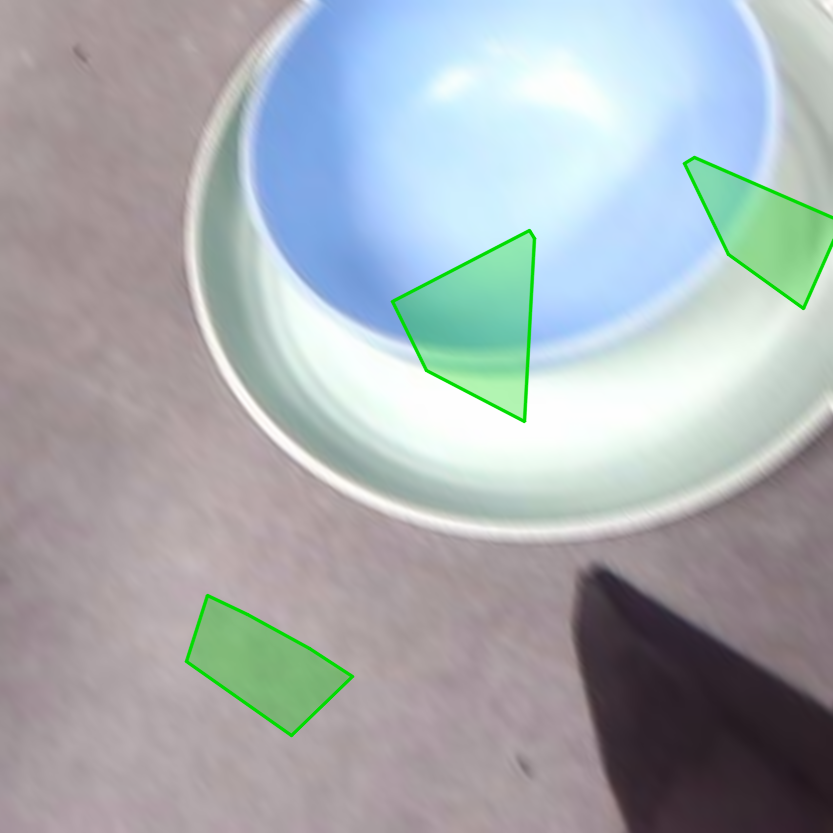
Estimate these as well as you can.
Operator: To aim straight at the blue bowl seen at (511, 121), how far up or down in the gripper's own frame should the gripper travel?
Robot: Up: 0.3 in.
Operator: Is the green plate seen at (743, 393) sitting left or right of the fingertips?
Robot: Right.
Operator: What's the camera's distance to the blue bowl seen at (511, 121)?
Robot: 14.2 in.
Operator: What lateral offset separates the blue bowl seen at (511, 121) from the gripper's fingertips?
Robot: Right: 3.1 in.
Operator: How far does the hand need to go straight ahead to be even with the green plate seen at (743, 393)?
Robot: 6.8 in.
